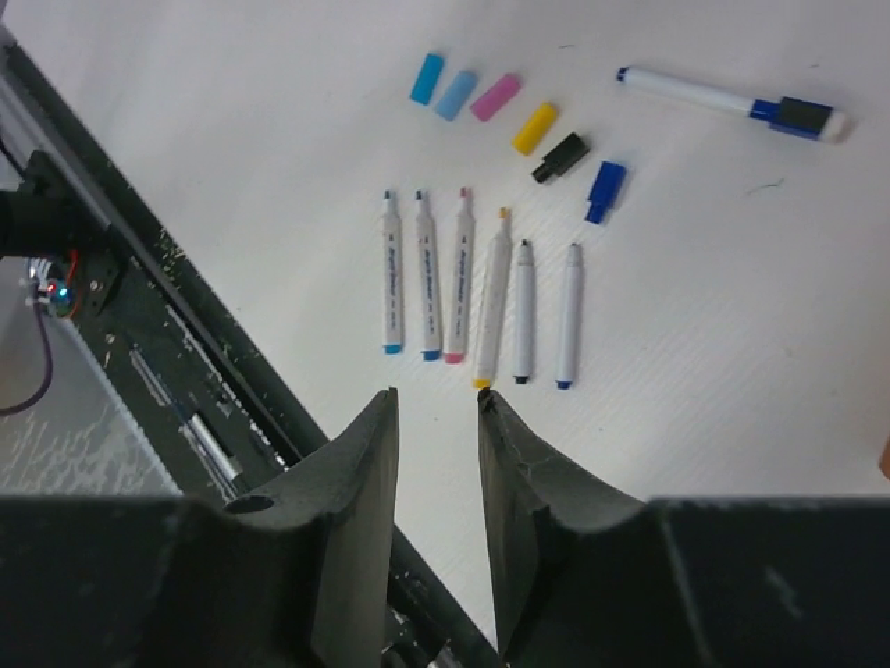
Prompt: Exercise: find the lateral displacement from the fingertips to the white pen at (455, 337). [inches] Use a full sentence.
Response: To line the gripper up with the white pen at (455, 337), it needs to move 0.4 in to the right.

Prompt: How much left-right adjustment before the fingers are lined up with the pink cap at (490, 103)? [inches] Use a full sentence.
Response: The off-center distance of the pink cap at (490, 103) from the gripper centerline is 1.2 in to the right.

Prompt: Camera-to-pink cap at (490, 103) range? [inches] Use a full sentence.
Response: Measured from the camera, the pink cap at (490, 103) is 13.0 in away.

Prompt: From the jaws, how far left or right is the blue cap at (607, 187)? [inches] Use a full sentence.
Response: The lateral move that lines the hand up with the blue cap at (607, 187) is 3.6 in to the right.

